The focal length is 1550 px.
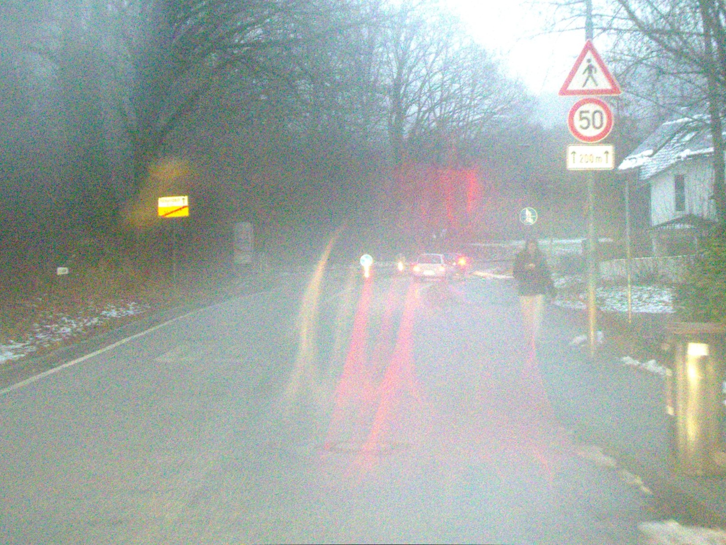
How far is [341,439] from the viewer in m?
12.6

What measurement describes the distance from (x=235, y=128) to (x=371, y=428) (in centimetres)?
3172

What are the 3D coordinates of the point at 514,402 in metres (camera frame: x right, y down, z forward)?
(1.59, 1.36, 16.33)

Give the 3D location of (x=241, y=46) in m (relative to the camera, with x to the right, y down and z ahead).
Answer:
(-3.43, -6.31, 43.76)

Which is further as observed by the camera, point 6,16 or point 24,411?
point 6,16

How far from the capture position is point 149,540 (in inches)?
335

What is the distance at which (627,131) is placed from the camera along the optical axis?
1993 cm

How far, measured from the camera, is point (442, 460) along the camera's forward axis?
11.7 meters

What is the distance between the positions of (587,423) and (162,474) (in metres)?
3.91

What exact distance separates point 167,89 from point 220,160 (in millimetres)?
3574

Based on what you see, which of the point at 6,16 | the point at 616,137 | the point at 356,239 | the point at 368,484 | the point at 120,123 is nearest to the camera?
the point at 368,484

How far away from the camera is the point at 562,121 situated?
20.1 meters

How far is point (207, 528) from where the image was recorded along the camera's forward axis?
8.76 m

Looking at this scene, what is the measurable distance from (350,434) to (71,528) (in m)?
4.82

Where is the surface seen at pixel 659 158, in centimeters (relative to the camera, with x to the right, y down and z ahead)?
(379, -145, 1987)

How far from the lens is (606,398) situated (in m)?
15.0

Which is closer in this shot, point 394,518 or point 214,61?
point 394,518

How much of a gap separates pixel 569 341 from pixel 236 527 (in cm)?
1197

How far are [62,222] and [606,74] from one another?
73.1 ft

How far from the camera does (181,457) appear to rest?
11772 millimetres

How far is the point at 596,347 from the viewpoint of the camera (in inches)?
878

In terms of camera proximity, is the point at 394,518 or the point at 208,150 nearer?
the point at 394,518

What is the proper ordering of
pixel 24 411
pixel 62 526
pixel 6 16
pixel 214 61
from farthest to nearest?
1. pixel 214 61
2. pixel 6 16
3. pixel 24 411
4. pixel 62 526
